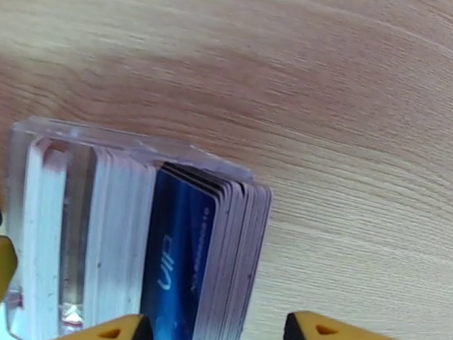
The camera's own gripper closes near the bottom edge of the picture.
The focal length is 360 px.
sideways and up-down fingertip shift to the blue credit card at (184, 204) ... left by 1.2 cm and up by 1.8 cm
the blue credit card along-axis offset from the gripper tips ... 3.5 cm
